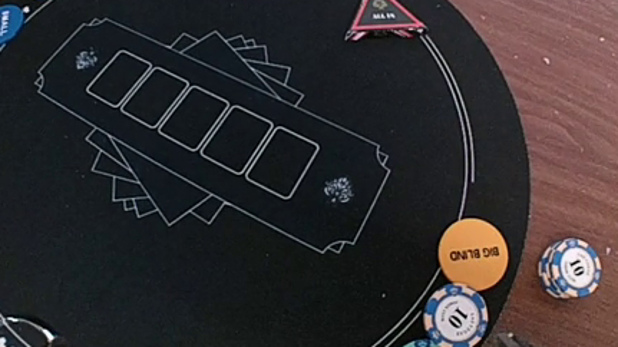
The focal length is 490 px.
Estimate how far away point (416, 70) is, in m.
0.366
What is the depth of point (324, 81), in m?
0.359
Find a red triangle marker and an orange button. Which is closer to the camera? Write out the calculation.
Red triangle marker: pixel (382, 15), depth ≈ 38.3 cm
Orange button: pixel (472, 247), depth ≈ 28.7 cm
Depths: 28.7 < 38.3
Closer: orange button
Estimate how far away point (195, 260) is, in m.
0.286
